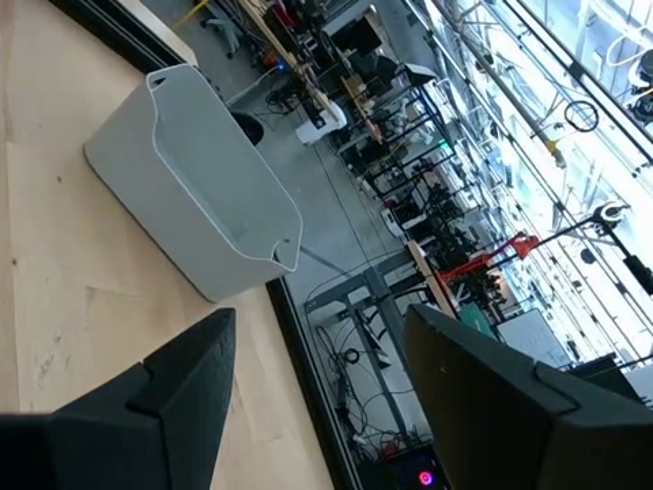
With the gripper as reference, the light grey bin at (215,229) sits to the left.
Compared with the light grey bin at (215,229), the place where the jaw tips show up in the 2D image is lower.
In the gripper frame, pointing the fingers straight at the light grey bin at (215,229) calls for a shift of 61 millimetres to the left and 54 millimetres down.
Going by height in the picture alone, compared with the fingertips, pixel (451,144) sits higher.
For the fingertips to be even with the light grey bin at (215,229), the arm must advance 238 millimetres.
